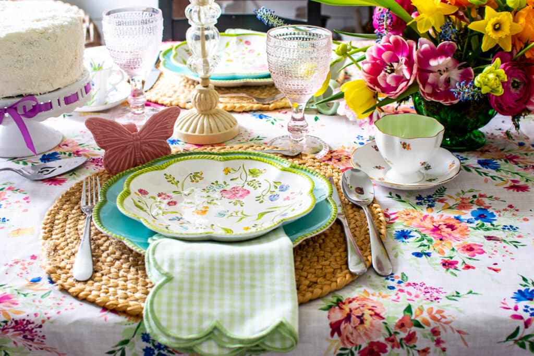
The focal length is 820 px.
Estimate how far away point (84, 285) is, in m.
0.841
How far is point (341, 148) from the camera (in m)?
1.148
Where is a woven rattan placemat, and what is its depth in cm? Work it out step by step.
Position in the image: (130, 270)
Edge pixels: (45, 257), (384, 233)
Apparent size = √((384 - 45)² + (257 - 233)²) = 340 px
Physical size ≈ 36.3 cm
Depth = focal length · physical size / apparent size = 820 · 36.3 / 340 = 87.5 cm
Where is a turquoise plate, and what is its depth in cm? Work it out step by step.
Position in the image: (142, 234)
Edge pixels: (93, 212), (332, 201)
Apparent size = √((332 - 93)² + (212 - 201)²) = 239 px
Physical size ≈ 26.9 cm
Depth = focal length · physical size / apparent size = 820 · 26.9 / 239 = 92.3 cm
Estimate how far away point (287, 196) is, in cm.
97.6
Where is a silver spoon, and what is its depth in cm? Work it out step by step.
Position in the image: (362, 199)
Edge pixels: (352, 168), (386, 274)
Apparent size = √((386 - 352)² + (274 - 168)²) = 111 px
Physical size ≈ 13.4 cm
Depth = focal length · physical size / apparent size = 820 · 13.4 / 111 = 99.0 cm
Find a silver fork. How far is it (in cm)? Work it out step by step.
Position in the image: (85, 244)
Edge pixels: (82, 280), (93, 176)
Apparent size = √((93 - 82)² + (280 - 176)²) = 105 px
Physical size ≈ 11.2 cm
Depth = focal length · physical size / apparent size = 820 · 11.2 / 105 = 87.5 cm
